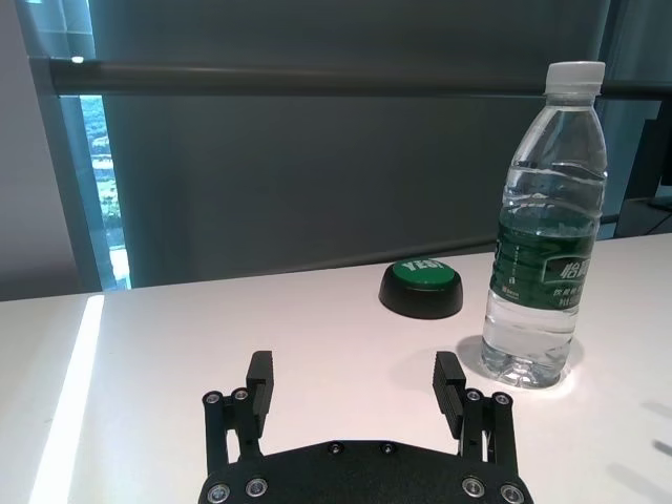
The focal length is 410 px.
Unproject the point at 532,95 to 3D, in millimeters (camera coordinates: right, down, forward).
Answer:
(449, -351, 915)

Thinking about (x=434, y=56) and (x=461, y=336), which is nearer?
(x=461, y=336)

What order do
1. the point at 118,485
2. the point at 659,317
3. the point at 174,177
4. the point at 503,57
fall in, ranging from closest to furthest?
the point at 118,485, the point at 659,317, the point at 174,177, the point at 503,57

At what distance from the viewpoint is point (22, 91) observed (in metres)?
0.40

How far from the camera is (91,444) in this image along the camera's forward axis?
0.25m

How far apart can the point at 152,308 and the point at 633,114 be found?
4.949ft

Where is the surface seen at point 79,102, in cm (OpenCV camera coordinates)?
(-42.6, -25.1, 68.7)

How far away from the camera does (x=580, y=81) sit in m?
0.23

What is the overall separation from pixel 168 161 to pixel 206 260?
0.776 feet

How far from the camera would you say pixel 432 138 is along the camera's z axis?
3.470 ft

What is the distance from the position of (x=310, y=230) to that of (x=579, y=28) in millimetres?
998

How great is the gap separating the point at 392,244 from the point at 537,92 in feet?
1.60

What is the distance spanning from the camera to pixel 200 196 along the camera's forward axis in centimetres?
88.5

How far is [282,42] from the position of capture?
0.86 meters

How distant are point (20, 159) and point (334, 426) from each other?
0.42 meters

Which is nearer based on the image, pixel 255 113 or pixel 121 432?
pixel 121 432

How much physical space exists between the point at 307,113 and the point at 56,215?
57.9cm

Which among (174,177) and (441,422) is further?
(174,177)

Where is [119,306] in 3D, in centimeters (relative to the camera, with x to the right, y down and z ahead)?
(-21.2, 5.5, 40.8)

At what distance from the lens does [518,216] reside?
0.27 metres

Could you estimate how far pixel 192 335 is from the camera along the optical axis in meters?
0.36

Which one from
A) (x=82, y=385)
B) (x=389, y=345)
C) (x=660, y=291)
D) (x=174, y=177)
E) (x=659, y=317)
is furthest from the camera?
(x=174, y=177)

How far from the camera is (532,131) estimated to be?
0.26m
